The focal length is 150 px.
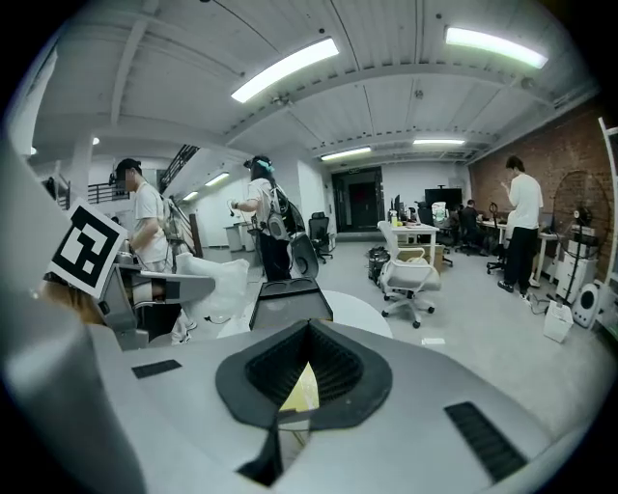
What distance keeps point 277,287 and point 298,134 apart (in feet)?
10.934

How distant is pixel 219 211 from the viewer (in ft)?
13.981

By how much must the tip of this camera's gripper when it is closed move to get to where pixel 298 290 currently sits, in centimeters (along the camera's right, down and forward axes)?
(-3.1, 8.2, 34.3)

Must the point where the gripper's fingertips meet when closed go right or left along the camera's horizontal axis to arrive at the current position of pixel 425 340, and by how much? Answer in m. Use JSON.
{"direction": "right", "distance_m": 0.888}

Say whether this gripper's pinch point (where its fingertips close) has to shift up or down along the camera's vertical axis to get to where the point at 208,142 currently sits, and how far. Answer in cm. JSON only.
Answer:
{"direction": "up", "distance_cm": 193.7}

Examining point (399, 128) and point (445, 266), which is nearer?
point (445, 266)

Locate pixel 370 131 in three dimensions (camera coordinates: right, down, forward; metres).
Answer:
(1.304, -2.570, 2.584)

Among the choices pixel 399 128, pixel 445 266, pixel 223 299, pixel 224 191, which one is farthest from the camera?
pixel 224 191

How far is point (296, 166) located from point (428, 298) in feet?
10.951

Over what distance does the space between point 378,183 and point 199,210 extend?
652.4 centimetres

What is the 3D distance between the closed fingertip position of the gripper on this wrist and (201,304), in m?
0.152

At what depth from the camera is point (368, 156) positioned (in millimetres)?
3621

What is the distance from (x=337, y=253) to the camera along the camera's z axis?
3.556 metres

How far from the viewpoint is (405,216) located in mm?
2419

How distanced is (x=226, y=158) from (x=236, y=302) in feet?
14.139

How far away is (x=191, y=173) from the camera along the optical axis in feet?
10.965

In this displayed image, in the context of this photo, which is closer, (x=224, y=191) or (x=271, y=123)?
(x=271, y=123)

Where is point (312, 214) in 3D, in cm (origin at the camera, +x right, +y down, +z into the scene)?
(3.1, -78.1, 334.5)

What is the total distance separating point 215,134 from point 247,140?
2.244ft

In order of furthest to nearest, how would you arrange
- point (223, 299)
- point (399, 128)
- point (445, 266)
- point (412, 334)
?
1. point (399, 128)
2. point (445, 266)
3. point (412, 334)
4. point (223, 299)

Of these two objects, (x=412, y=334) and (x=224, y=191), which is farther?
(x=224, y=191)

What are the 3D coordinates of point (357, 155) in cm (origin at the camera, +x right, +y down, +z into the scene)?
(135.3, -268.1, 371.7)

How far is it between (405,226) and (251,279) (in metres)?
2.591

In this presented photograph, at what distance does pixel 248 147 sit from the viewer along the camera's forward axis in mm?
2740

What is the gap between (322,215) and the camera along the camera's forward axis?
10.936 feet

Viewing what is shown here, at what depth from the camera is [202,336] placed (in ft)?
3.647

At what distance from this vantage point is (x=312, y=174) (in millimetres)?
3590
